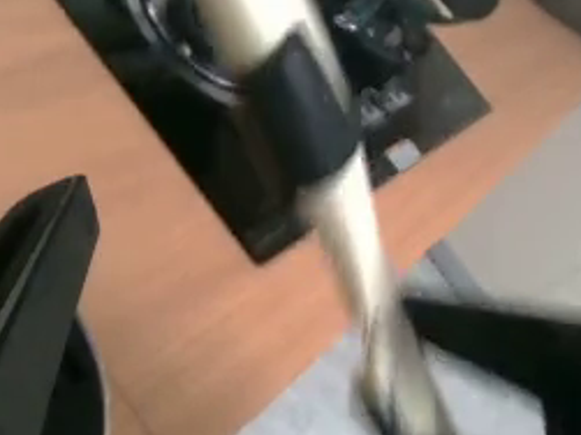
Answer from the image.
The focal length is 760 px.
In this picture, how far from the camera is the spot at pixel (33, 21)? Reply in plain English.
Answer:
About 636 millimetres.
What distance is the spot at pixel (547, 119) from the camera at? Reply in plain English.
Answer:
1271 millimetres or so.
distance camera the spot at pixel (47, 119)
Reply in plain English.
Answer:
I'd estimate 590 millimetres.
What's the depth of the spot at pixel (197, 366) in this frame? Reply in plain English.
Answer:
Around 558 millimetres.
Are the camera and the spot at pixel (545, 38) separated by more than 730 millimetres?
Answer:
yes
